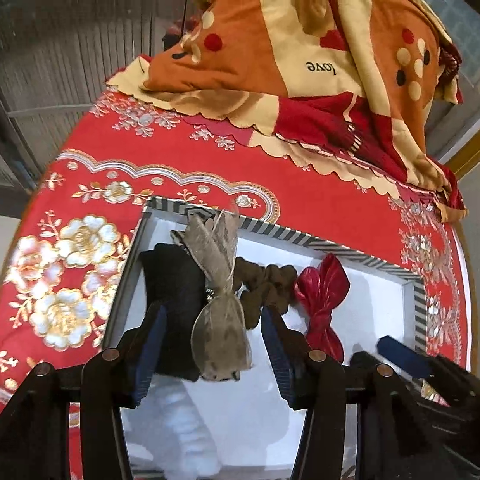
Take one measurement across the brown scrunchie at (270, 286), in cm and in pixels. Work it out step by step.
Real size ≈ 5.1 cm
Opposite edges: (257, 325), (266, 266)
Apparent size = √((266 - 257)² + (325 - 266)²) = 60 px
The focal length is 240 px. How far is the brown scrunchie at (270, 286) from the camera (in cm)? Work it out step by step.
Distance = focal length · real size / apparent size = 240 · 5.1 / 60 = 20.4 cm
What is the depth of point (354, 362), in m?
0.130
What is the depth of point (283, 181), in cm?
26.9
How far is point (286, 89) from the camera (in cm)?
29.3
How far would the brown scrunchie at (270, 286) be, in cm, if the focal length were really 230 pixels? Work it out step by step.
Distance = focal length · real size / apparent size = 230 · 5.1 / 60 = 19.6 cm
